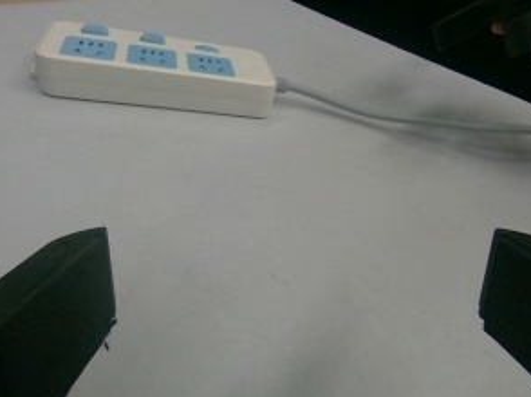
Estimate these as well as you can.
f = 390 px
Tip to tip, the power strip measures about 16.2 centimeters.
